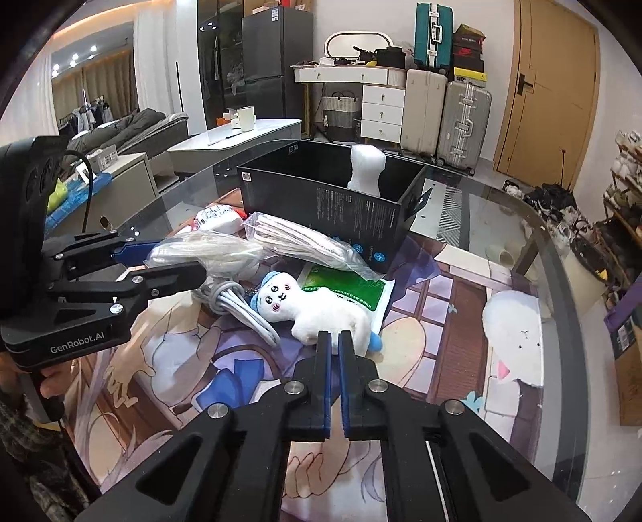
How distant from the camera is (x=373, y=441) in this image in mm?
123

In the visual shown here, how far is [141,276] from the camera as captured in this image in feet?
0.350

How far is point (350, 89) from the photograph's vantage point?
1.747 metres

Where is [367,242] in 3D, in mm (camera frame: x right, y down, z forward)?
(29, -29, 205)

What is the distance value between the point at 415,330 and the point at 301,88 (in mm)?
2449

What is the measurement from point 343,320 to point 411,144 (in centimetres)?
196.7

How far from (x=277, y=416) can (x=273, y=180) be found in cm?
20.3

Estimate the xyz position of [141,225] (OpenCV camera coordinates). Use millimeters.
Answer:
(-330, -88, 320)

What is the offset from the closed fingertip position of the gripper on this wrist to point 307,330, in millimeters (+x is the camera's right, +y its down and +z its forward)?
(-17, -4, 19)

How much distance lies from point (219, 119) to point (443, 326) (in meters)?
2.838

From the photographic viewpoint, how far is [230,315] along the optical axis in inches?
7.27

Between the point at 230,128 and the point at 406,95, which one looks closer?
the point at 230,128

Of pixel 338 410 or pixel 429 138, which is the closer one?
pixel 338 410

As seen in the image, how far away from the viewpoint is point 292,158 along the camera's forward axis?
0.963ft

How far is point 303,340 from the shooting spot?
15.1 centimetres

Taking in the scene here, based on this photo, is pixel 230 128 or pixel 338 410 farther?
pixel 230 128

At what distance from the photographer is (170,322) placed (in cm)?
17.6

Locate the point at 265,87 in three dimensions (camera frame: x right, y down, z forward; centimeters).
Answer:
(-63.0, -177.5, 173.6)

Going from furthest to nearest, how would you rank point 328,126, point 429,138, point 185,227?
point 328,126 > point 429,138 > point 185,227

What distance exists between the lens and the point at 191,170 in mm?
1003

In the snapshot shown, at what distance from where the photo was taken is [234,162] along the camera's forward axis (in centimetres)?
48.1

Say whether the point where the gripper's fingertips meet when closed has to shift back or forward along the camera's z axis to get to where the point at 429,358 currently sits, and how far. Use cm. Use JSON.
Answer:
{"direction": "forward", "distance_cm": 3.3}

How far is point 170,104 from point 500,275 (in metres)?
3.934

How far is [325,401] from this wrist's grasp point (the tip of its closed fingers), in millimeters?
54

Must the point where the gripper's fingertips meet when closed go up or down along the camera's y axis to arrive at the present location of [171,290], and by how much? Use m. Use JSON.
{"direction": "up", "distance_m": 0.029}

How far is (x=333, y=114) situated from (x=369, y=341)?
221.8 centimetres

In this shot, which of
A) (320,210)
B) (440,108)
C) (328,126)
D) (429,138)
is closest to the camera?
(320,210)
